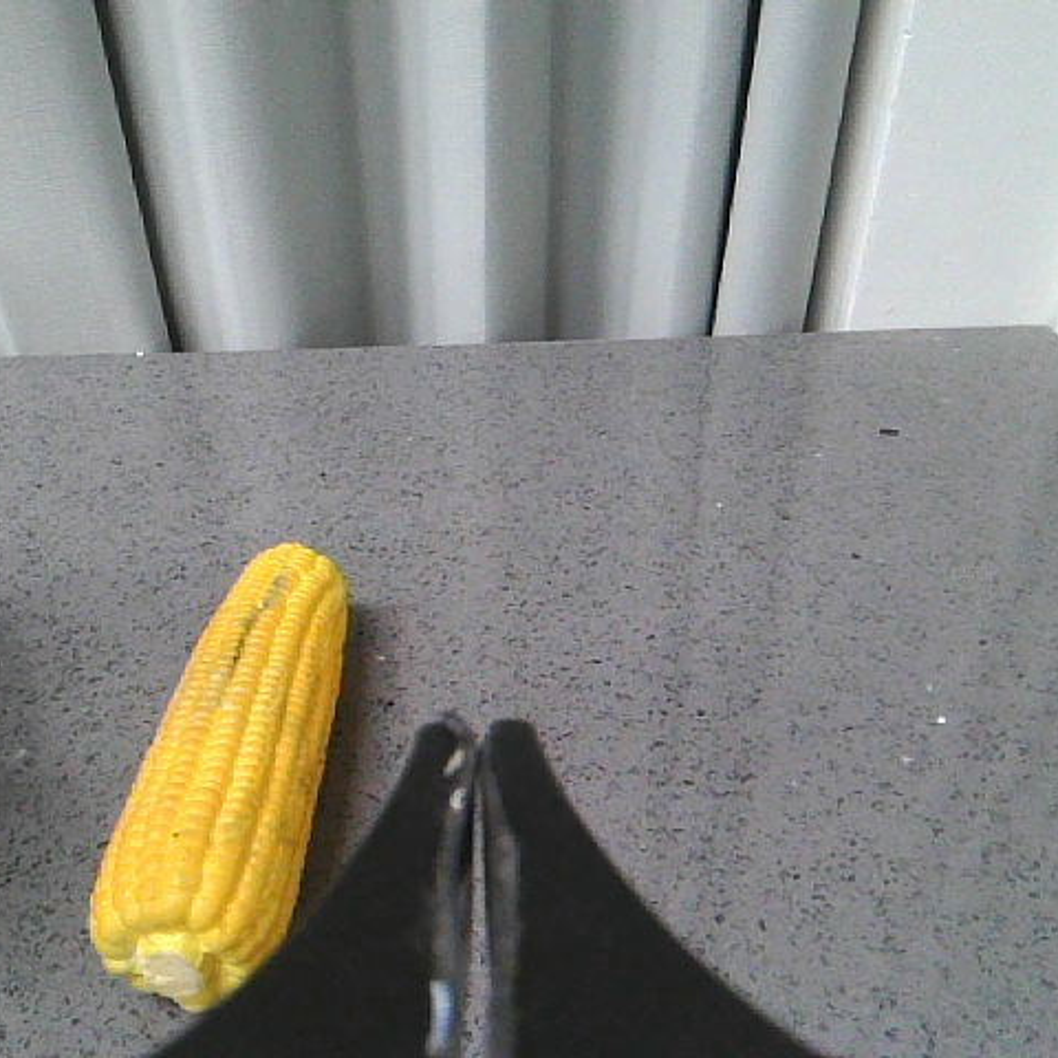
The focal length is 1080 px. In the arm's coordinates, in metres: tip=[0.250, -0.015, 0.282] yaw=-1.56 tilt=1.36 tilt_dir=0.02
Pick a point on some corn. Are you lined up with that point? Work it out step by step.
Corn: pixel (206, 858)
Spot straight below the gripper: below the picture
Offset right in the picture ≈ -0.070 m
Offset up in the picture ≈ 0.095 m
Picture right, in the arm's axes = (cos(yaw), sin(yaw)) = (cos(-1.56), sin(-1.56)) = (0.011, -1.000)
Picture up, in the arm's axes = (-sin(yaw), cos(yaw)) = (1.000, 0.011)
Move = offset right × picture right + offset up × picture up = -0.070 × (0.011, -1.000) + 0.095 × (1.000, 0.011) = (0.094, 0.071) m
Target = tip + move = (0.250, -0.015) + (0.094, 0.071) = (0.344, 0.056) m
Distance to move = √(0.094² + 0.071²) = 0.118 m
Lined up (within 0.02 m)? 0.118 ≥ 0.02, so no
